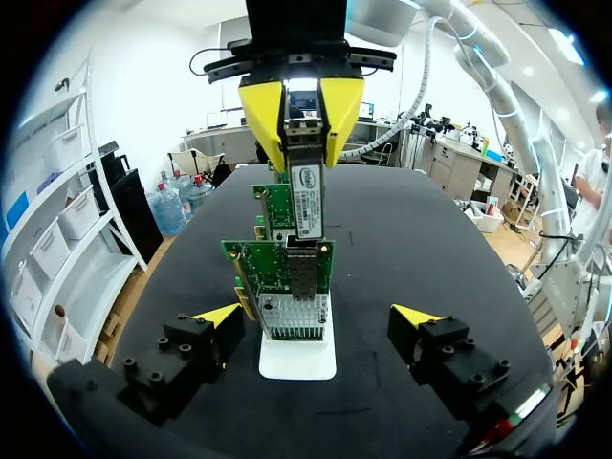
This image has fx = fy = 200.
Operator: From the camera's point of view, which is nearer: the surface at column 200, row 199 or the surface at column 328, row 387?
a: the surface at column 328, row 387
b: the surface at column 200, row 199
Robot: a: the surface at column 328, row 387
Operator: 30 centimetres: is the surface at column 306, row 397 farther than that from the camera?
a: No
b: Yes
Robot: a: No
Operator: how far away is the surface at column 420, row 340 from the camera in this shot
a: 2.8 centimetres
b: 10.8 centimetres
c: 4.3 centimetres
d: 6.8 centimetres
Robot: d: 6.8 centimetres
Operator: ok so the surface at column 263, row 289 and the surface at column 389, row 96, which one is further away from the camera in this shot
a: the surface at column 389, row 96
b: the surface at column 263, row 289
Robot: a: the surface at column 389, row 96
